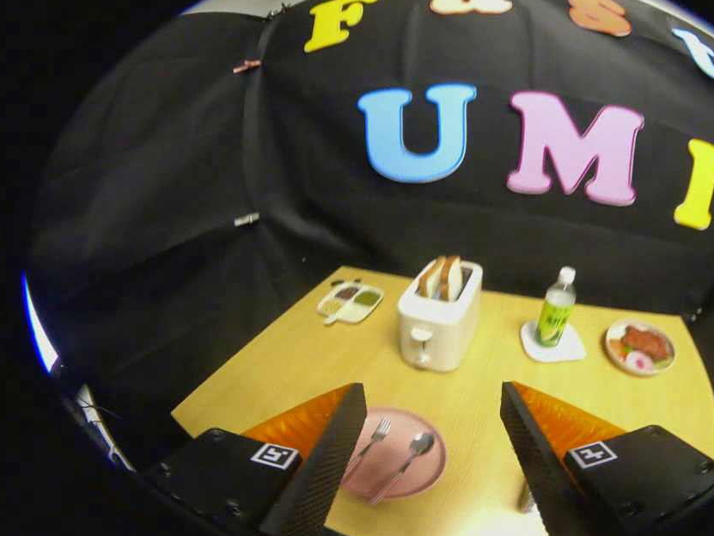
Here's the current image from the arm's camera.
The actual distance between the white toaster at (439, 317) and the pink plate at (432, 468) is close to 0.281 meters.
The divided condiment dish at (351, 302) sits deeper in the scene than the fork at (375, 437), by 0.404 meters.
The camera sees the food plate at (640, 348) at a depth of 0.349 meters.
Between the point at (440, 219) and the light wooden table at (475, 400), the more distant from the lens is the point at (440, 219).
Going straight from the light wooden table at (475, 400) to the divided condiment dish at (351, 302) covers 0.453 meters.
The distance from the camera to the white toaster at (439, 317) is 0.438 meters.
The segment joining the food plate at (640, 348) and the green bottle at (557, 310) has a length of 0.262 meters.
